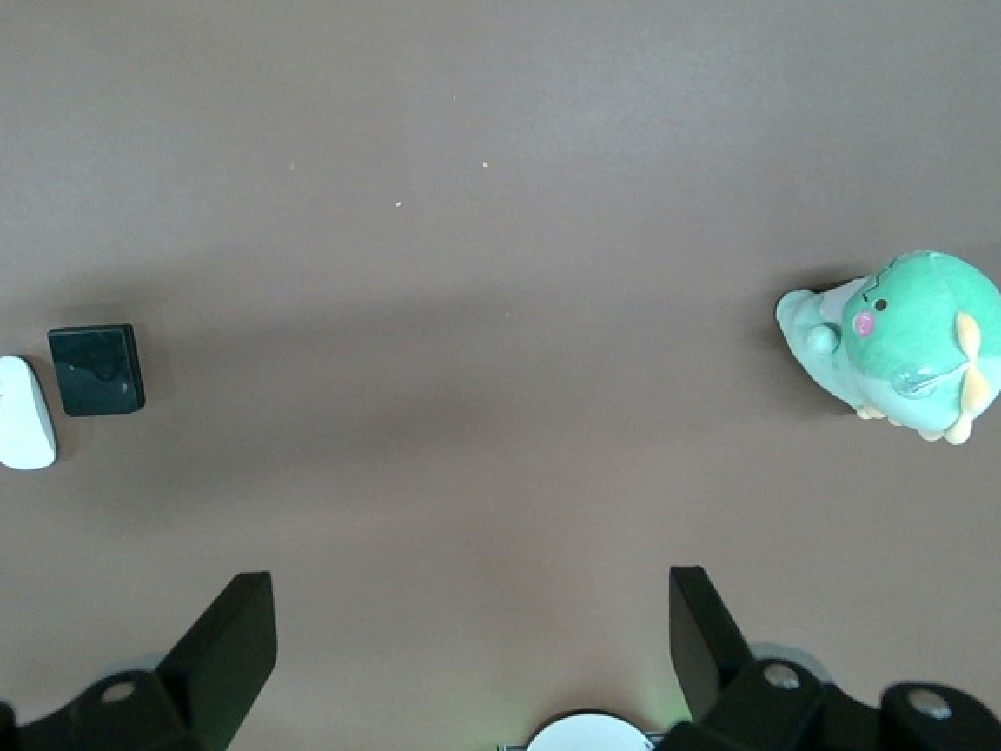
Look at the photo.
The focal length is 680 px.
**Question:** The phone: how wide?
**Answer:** 0.075 m

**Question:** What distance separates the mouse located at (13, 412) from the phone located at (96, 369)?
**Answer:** 0.090 m

